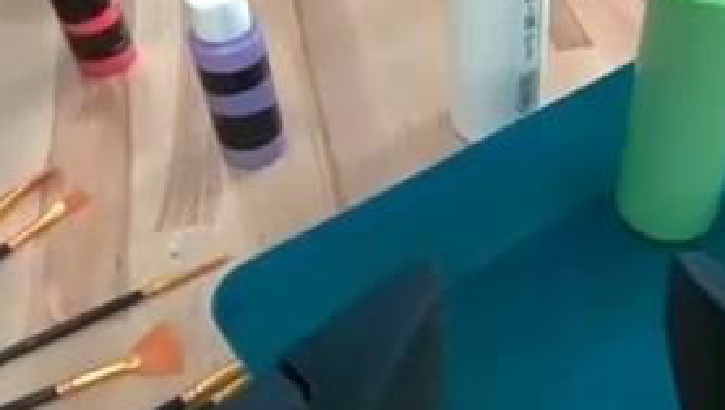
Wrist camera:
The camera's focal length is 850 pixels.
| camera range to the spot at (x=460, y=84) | 42 cm. |
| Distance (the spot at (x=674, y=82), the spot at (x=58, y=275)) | 28 cm. |
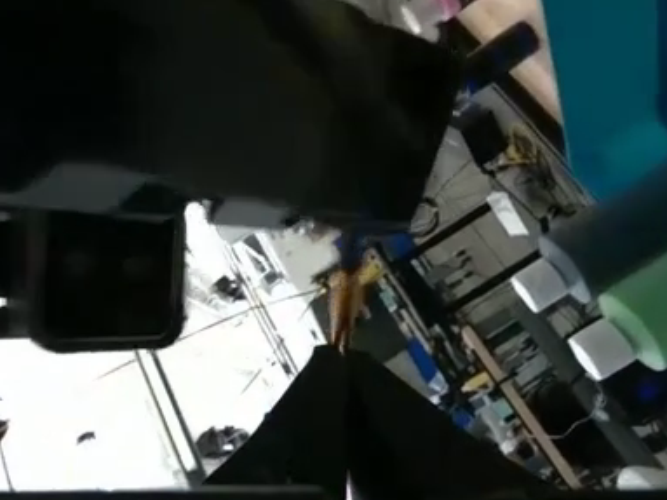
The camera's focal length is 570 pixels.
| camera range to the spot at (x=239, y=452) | 7 cm. |
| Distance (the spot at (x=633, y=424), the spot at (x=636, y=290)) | 274 cm. |
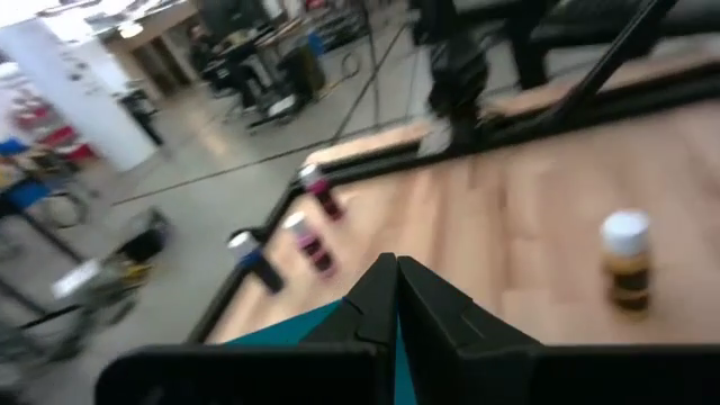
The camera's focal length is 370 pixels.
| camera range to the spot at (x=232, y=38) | 380 cm. |
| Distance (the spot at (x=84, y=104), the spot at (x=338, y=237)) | 593 cm. |
